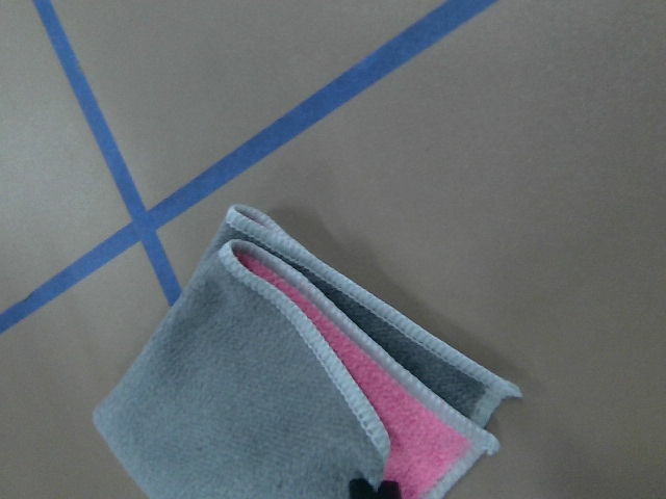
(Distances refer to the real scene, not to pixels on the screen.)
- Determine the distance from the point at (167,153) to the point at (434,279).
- 5.2 inches.
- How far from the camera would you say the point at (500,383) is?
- 6.6 inches.
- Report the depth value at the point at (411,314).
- 7.1 inches.
